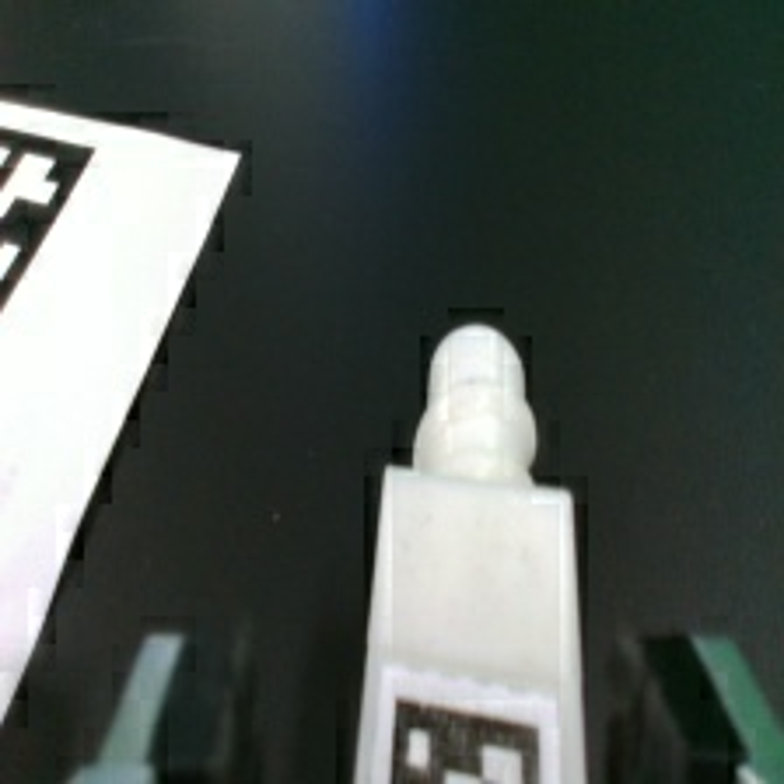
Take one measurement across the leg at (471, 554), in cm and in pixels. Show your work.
True span ≈ 3.0 cm
Opposite edges: (376, 554), (575, 554)
Span in the image = 575 - 376 = 199 px
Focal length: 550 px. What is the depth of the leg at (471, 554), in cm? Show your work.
Depth = focal length * true span / span in the image = 550 * 3.0 / 199 = 8.3 cm
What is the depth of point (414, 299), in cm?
15.4
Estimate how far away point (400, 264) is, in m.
0.160
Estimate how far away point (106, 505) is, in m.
0.130
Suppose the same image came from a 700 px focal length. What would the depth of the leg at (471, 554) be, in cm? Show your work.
Depth = focal length * true span / span in the image = 700 * 3.0 / 199 = 10.6 cm
